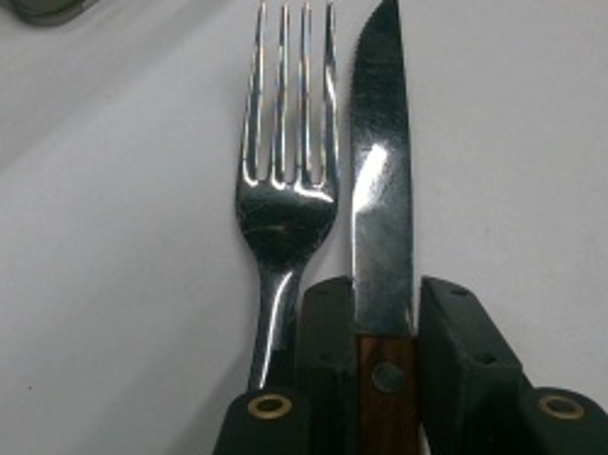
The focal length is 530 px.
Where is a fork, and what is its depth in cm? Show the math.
Pixel: (285, 203)
Edges: (237, 195), (336, 195)
Apparent size = 336 - 237 = 99 px
Actual size ≈ 2.3 cm
Depth = focal length * actual size / apparent size = 530 * 2.3 / 99 = 12.3 cm
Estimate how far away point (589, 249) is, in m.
0.126
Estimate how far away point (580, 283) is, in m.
0.122
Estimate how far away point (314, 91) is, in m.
0.141
